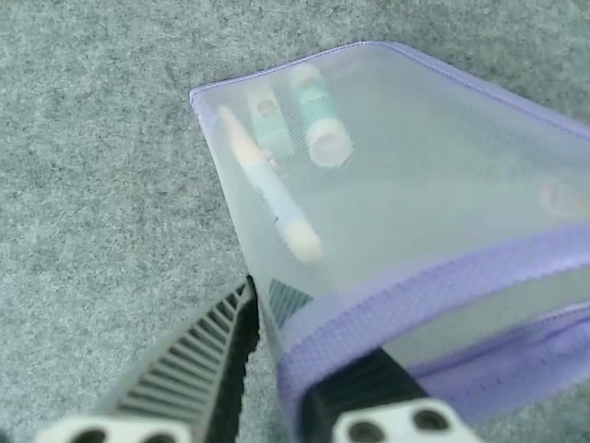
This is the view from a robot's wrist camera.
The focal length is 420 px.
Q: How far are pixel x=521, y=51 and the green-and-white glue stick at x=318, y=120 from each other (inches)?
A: 6.1 in
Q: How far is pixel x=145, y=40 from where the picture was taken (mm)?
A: 256 mm
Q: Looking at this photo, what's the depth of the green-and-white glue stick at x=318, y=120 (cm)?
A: 20.6 cm
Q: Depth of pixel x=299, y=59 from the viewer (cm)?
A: 25.8 cm
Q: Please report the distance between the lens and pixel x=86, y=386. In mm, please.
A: 258 mm
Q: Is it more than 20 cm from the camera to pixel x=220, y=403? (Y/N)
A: N
